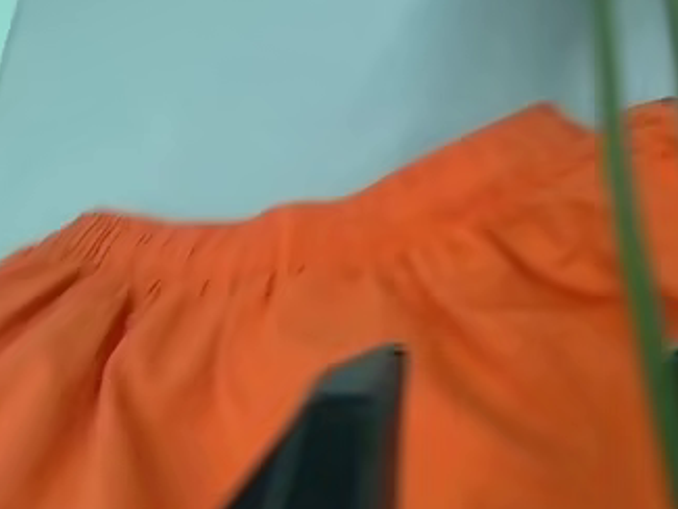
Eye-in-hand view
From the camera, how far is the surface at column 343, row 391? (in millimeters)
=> 85
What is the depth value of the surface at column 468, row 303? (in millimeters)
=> 261
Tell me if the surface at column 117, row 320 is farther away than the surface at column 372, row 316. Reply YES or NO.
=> YES
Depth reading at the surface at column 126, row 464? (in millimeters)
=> 258
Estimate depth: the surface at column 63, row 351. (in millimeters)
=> 292
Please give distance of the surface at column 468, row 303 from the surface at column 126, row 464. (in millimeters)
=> 116
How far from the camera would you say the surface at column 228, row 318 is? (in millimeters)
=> 290
